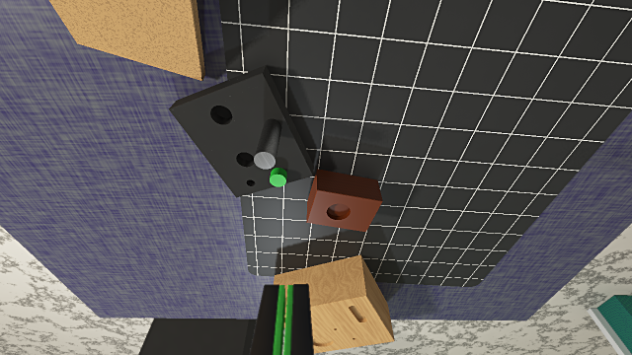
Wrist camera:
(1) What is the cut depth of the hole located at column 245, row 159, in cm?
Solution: 1 centimeter.
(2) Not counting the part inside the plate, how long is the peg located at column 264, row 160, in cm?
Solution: 5 centimeters.
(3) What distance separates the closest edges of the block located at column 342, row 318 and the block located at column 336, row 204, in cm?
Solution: 9 centimeters.
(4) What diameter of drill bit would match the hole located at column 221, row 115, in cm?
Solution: 2 centimeters.
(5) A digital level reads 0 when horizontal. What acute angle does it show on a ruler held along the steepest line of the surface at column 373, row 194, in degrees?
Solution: 89°.
